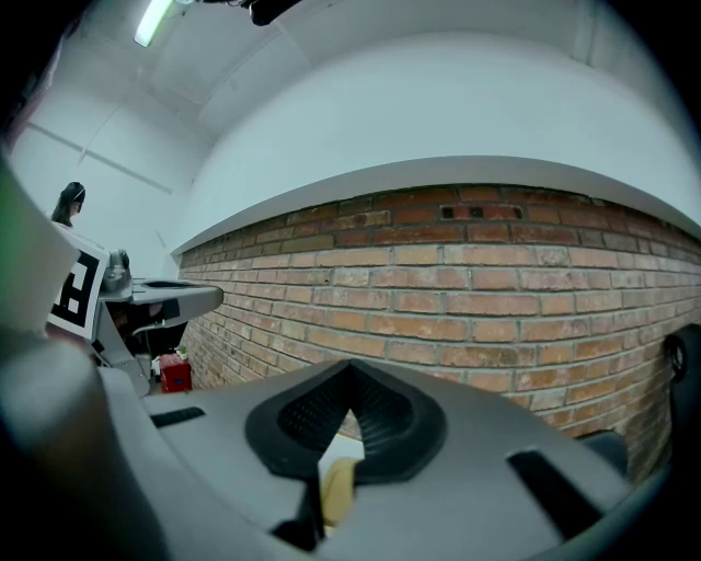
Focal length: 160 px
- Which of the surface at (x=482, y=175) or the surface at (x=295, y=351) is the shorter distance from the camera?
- the surface at (x=482, y=175)
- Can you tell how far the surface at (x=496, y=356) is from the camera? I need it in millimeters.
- 267 mm
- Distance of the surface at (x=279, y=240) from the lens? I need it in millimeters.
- 604 mm
